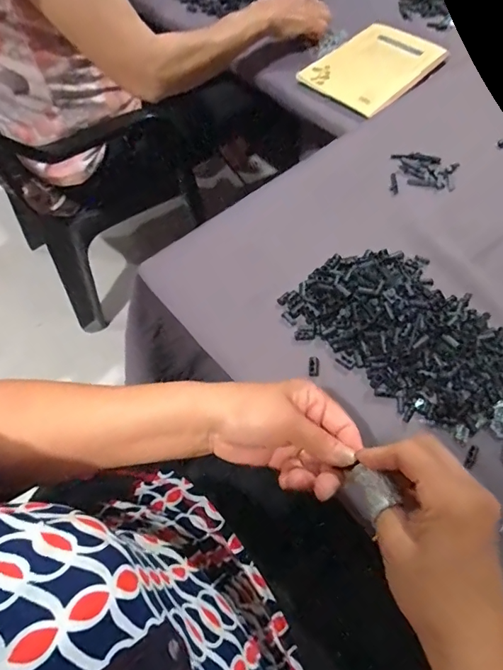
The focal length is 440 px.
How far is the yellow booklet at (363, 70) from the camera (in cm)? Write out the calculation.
Edges: (296, 78), (447, 51)
Physical span ≈ 24.1 cm
Span in the image = √((447 − 296)² + (78 − 51)²) = 153 px
Distance = focal length × physical span / span in the image = 440 × 24.1 / 153 = 69.3 cm
